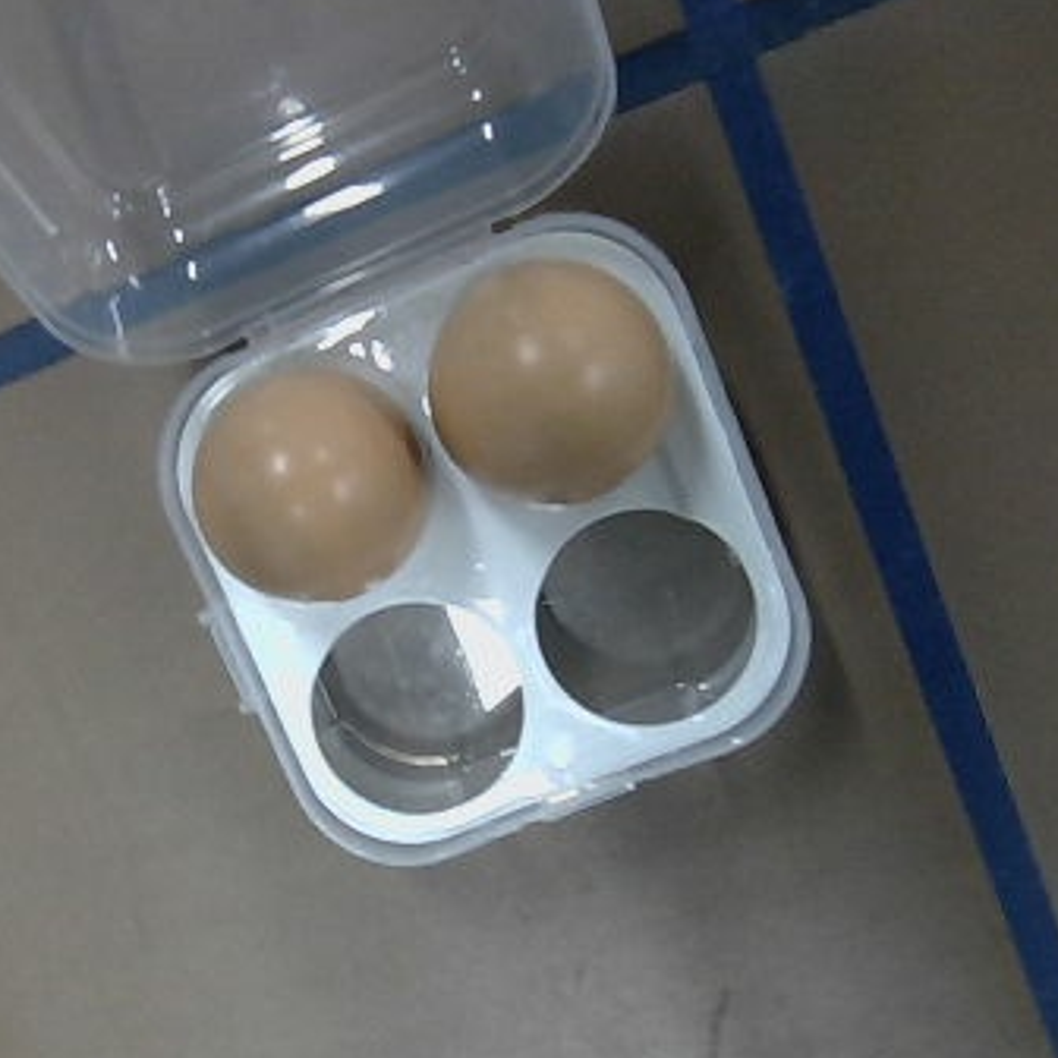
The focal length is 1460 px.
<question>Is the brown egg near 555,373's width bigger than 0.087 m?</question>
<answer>nope</answer>
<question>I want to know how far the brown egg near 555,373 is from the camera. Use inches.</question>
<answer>9.2 in</answer>
